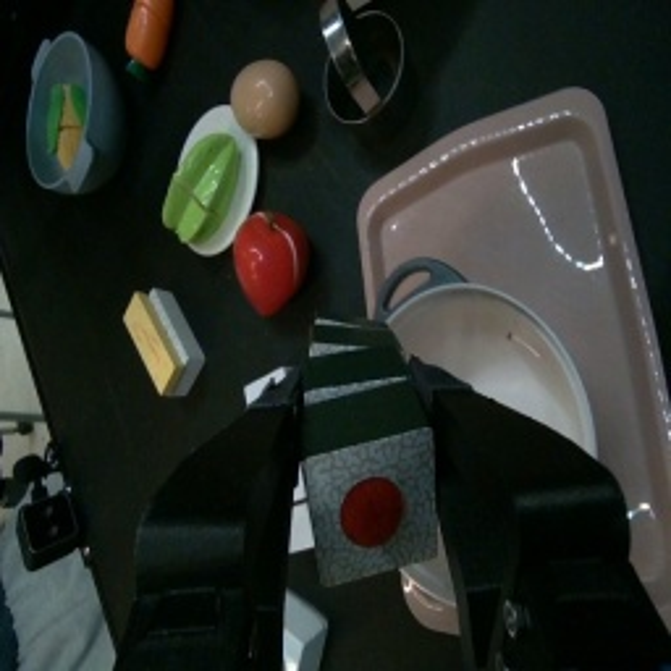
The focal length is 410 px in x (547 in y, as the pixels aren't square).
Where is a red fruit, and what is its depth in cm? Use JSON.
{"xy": [271, 252], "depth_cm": 29.2}
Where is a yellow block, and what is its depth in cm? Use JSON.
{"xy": [161, 363], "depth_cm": 35.7}
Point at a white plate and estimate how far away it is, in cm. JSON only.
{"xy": [221, 119], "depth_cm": 37.1}
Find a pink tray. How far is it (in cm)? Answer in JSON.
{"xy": [528, 203], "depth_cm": 24.6}
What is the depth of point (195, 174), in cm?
34.3
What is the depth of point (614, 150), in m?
0.226
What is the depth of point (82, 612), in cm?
60.9
